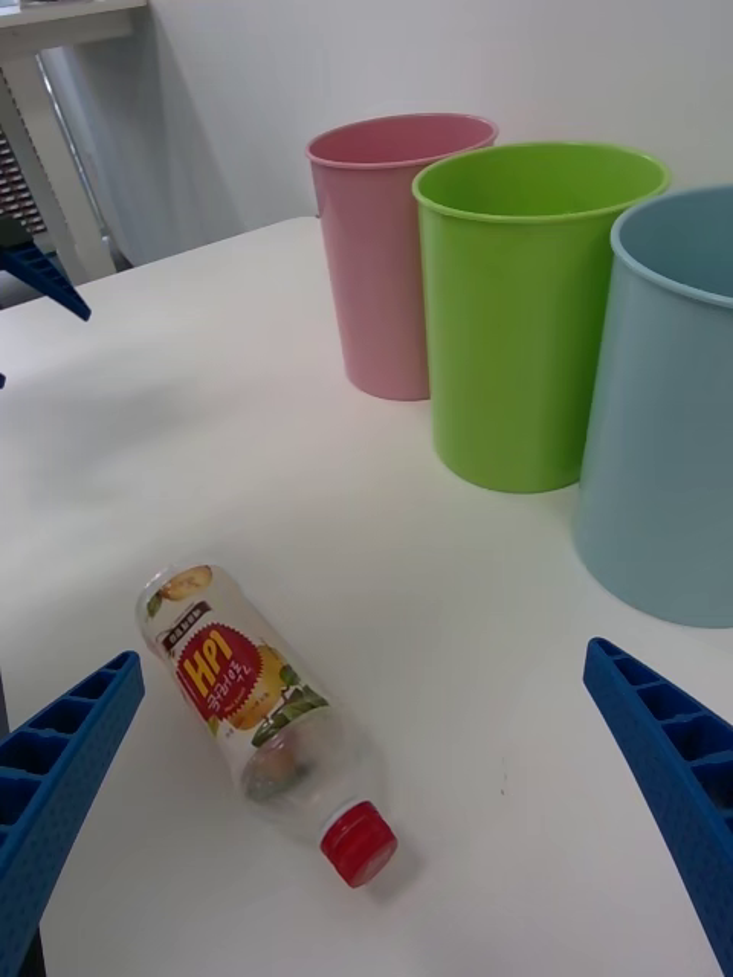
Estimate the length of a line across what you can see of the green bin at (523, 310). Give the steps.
Actual size ≈ 27.2 cm
Opposite edges: (537, 144), (565, 486)
Size in pixels = √((565 - 537)² + (486 - 144)²) = 343 px
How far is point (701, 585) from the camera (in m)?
0.361
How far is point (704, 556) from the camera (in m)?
0.346
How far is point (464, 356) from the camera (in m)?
0.440
